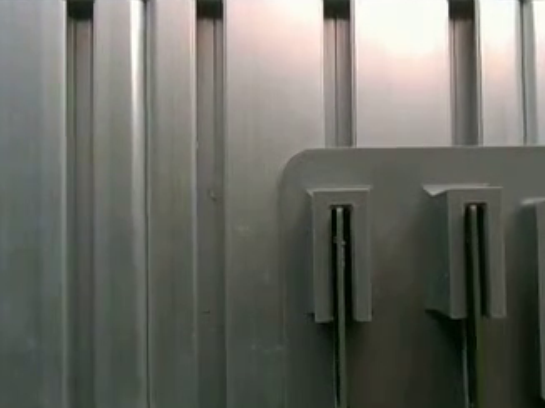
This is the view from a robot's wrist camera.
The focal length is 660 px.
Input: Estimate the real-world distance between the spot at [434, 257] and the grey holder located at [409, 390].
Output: about 4.1 centimeters
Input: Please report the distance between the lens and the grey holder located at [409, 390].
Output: about 19.1 centimeters
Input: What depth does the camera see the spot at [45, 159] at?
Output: about 20.8 centimeters
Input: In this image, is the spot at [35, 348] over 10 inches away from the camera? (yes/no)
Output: no
